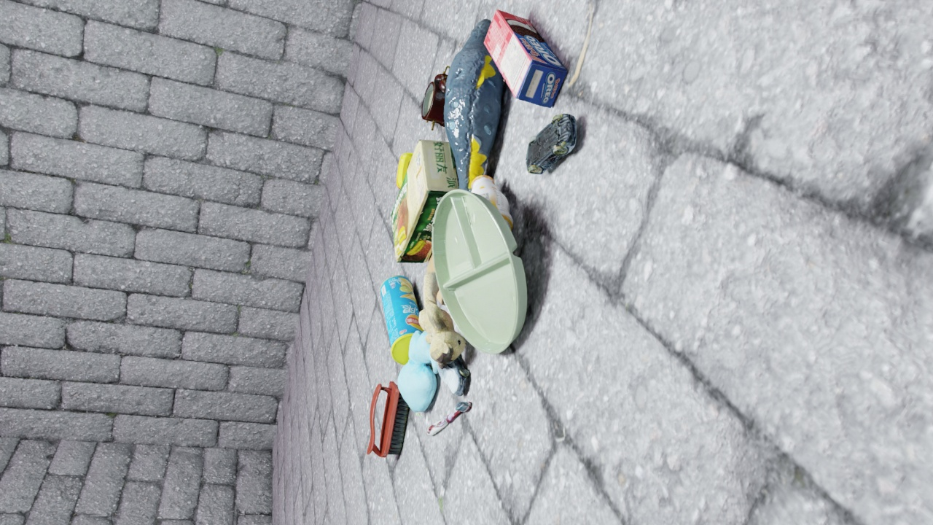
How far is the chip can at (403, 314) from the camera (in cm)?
130.2
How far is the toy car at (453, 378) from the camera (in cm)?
104.8
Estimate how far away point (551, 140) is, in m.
0.812
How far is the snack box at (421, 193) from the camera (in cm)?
121.3
